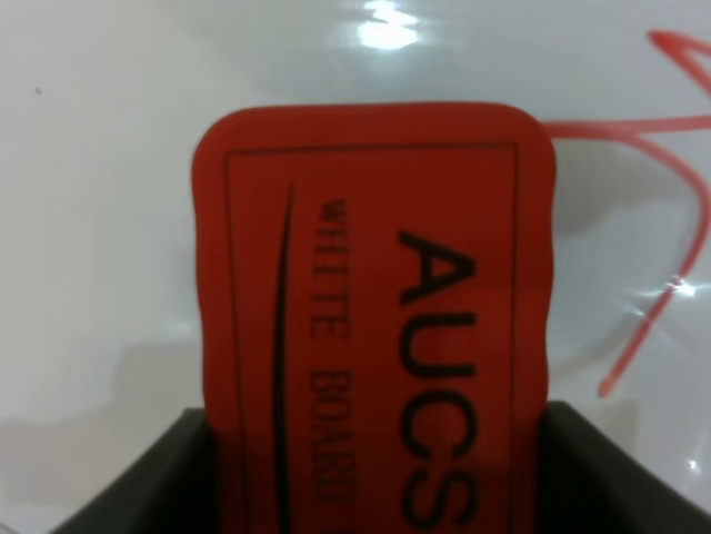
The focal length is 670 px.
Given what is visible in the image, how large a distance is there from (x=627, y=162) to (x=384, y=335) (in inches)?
4.14

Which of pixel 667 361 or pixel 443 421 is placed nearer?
pixel 443 421

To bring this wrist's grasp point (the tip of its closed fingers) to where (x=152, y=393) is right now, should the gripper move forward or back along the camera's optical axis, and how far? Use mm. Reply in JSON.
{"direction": "forward", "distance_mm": 70}

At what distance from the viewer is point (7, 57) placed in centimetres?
16.2

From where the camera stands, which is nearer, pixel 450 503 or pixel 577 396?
pixel 450 503

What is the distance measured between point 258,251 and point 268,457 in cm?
3.3

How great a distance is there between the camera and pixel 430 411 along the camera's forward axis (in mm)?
109

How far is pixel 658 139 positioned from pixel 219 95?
0.371 feet

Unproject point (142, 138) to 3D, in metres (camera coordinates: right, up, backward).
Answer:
(-0.054, 0.032, -0.170)

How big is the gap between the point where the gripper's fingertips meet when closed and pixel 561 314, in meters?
0.092

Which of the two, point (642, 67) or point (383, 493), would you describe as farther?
point (642, 67)

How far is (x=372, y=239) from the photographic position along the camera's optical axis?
105mm

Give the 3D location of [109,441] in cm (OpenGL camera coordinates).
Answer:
(-7.1, -4.9, -19.4)

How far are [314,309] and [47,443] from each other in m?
0.126

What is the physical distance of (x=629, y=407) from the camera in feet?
0.663

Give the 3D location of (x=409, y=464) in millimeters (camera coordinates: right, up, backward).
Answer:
(8, -32, -110)

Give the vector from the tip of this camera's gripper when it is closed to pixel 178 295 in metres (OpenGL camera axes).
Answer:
(-0.051, 0.023, -0.062)

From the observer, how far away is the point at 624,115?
175 millimetres

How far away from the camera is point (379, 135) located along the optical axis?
103 mm

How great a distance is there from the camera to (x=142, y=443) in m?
0.194

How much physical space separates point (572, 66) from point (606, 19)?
0.51 inches

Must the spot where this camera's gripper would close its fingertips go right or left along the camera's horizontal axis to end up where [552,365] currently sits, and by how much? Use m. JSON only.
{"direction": "right", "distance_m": 0.053}

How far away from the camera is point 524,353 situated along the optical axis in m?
0.108

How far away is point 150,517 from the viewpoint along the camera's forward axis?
8.6 centimetres
